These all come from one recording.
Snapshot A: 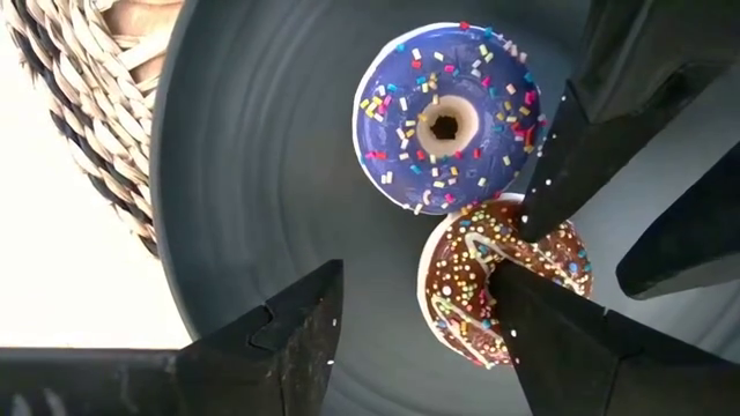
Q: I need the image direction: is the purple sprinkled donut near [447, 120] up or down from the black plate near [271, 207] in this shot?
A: Up.
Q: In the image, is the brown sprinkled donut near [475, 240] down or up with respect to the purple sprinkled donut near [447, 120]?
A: Down.
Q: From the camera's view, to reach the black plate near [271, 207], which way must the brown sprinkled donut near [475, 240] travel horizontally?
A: Left.
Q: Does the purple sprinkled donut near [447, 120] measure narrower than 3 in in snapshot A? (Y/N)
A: Y.
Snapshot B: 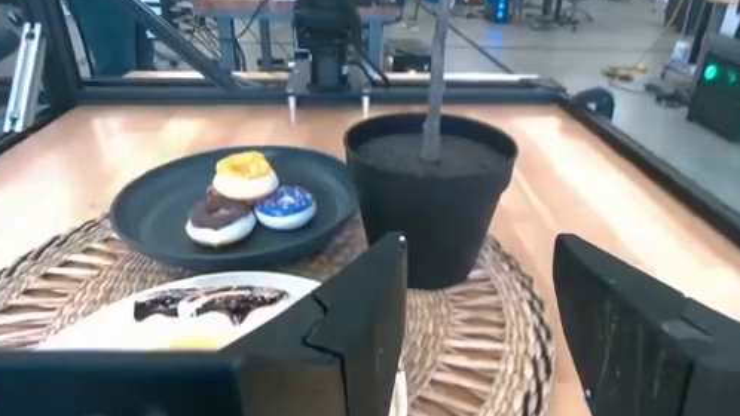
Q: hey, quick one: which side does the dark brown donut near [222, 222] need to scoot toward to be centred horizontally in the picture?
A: Right.
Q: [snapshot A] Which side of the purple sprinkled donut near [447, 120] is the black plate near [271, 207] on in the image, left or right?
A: Left.
